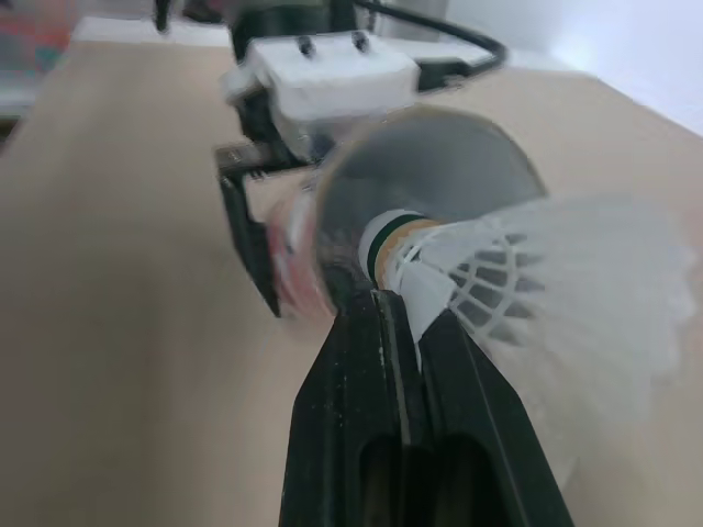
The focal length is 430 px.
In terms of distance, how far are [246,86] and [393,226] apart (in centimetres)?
10.5

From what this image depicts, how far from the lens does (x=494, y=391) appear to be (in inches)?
2.48

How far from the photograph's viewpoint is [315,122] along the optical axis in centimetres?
13.5

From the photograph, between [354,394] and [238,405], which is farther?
[238,405]

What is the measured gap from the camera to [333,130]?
0.139 meters

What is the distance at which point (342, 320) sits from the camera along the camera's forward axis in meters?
0.074

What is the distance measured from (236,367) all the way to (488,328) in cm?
13.7

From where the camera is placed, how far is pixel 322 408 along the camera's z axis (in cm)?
6.1

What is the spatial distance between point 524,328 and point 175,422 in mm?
149

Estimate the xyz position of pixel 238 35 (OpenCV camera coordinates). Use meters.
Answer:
(-0.053, -0.105, 0.196)

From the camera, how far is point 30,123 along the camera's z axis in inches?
13.96

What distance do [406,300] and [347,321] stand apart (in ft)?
0.050

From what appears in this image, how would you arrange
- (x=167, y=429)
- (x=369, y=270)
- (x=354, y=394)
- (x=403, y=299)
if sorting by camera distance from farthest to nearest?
1. (x=167, y=429)
2. (x=369, y=270)
3. (x=403, y=299)
4. (x=354, y=394)

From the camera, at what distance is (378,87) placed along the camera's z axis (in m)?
0.137

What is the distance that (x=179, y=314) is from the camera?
22.6 cm

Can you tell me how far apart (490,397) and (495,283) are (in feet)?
0.179

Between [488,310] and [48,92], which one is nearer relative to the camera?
[488,310]

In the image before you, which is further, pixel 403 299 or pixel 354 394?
pixel 403 299

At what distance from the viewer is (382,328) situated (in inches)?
2.81

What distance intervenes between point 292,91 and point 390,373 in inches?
3.82

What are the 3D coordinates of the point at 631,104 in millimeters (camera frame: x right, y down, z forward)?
(426, -245, 655)

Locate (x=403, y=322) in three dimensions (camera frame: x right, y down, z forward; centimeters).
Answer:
(0.9, 1.0, 7.4)

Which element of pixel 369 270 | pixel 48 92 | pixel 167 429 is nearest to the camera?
pixel 369 270
